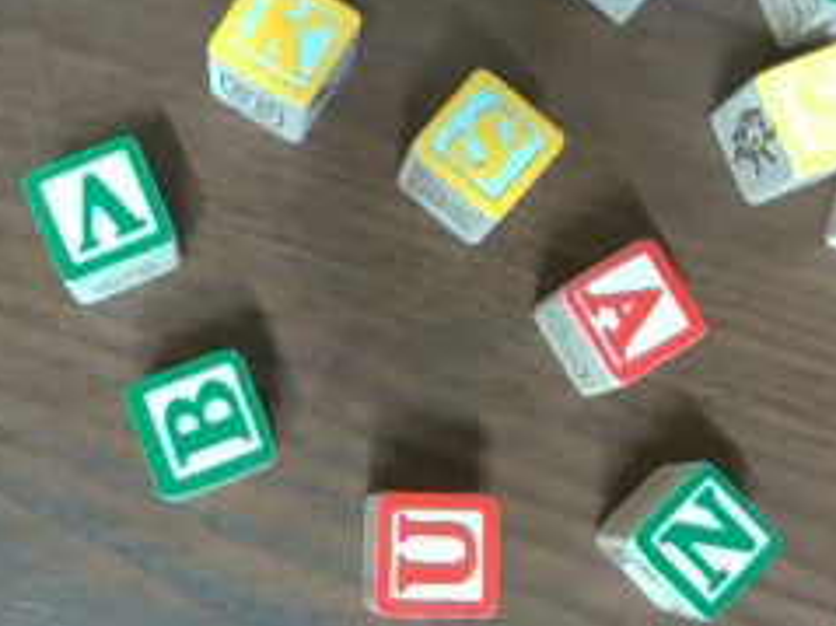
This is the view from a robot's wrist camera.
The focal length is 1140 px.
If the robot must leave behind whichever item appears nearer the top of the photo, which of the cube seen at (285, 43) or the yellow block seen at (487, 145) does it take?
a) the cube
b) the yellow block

b) the yellow block

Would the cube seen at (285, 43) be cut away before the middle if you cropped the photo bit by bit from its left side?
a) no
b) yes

b) yes

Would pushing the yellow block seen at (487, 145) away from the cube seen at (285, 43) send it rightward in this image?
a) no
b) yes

b) yes

